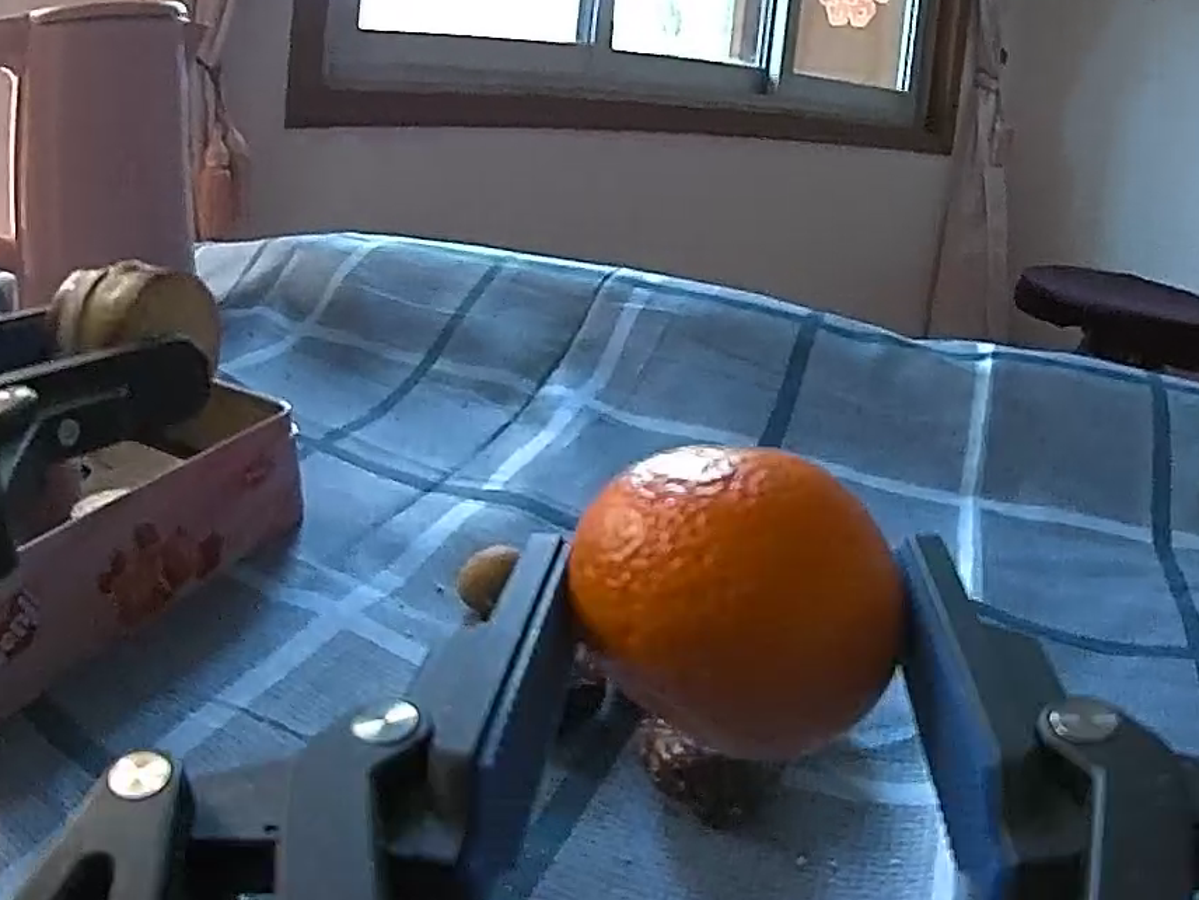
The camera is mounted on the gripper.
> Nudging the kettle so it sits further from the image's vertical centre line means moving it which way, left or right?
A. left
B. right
A.
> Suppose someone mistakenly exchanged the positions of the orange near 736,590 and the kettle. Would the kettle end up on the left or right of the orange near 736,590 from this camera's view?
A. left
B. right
B.
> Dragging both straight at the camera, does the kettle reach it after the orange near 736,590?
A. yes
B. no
A.
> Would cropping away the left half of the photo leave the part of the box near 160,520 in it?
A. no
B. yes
A.
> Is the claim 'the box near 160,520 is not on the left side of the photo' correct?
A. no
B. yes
A.
